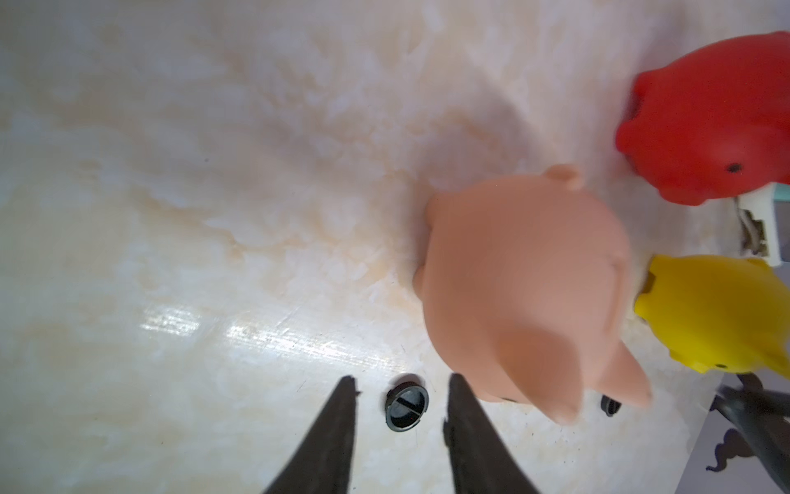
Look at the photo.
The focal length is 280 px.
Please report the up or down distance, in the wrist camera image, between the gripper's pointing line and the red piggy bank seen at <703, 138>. 5.7 cm up
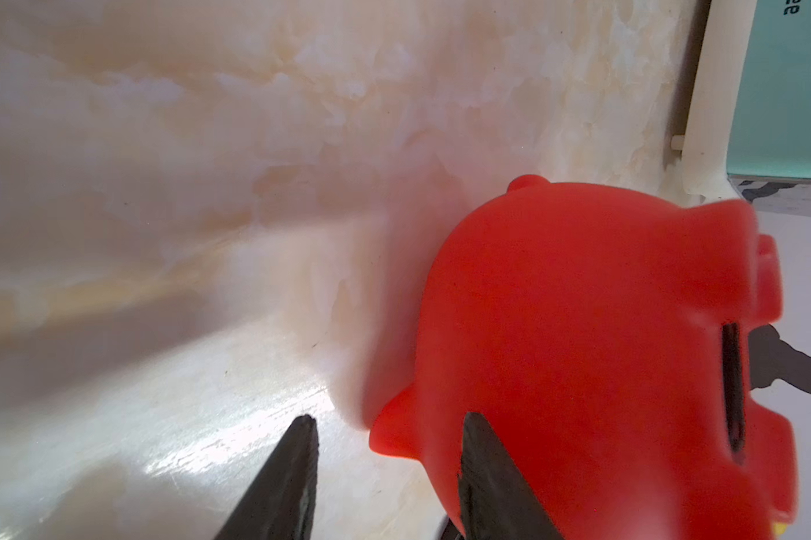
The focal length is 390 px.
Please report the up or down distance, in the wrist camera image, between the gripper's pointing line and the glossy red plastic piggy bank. 2.9 cm up
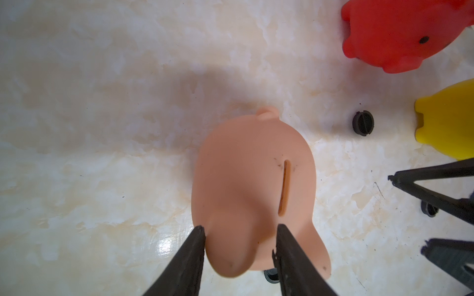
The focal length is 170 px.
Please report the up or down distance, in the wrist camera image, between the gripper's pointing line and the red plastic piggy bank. 10.6 cm up
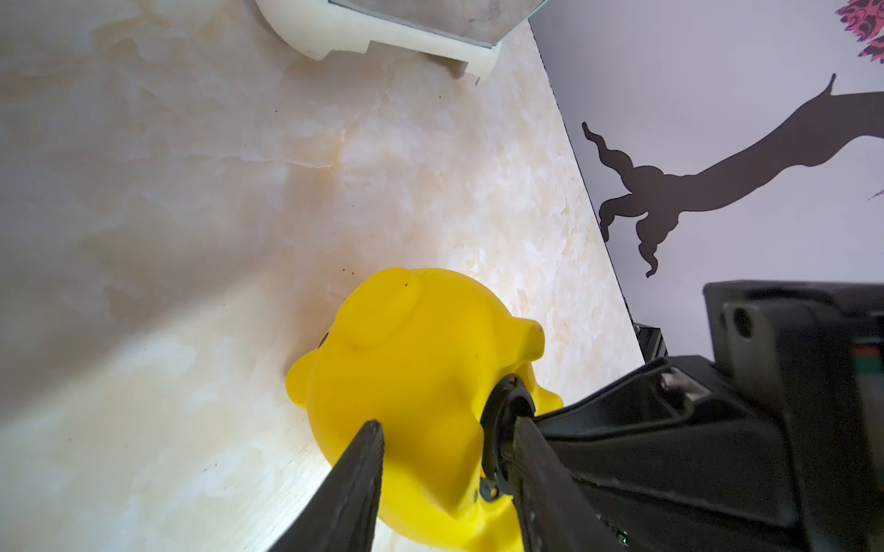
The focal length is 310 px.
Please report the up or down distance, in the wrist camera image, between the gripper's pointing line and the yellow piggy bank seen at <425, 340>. 1.6 cm up
